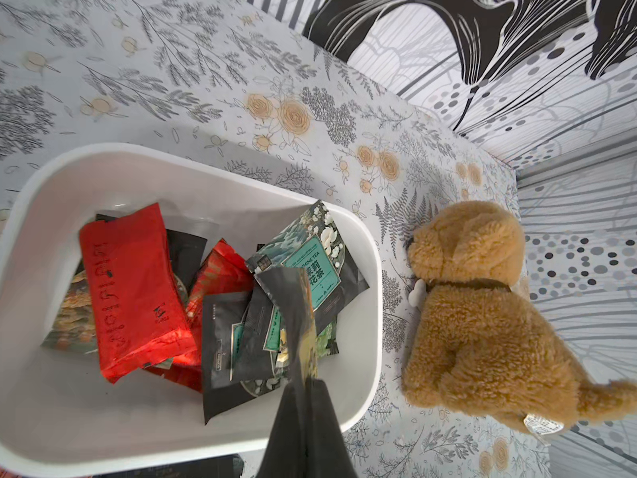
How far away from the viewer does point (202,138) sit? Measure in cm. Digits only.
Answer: 24.7
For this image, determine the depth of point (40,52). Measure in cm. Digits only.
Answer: 19.0
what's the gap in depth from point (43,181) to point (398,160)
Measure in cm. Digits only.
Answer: 27.4
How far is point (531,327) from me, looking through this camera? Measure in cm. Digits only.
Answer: 27.4
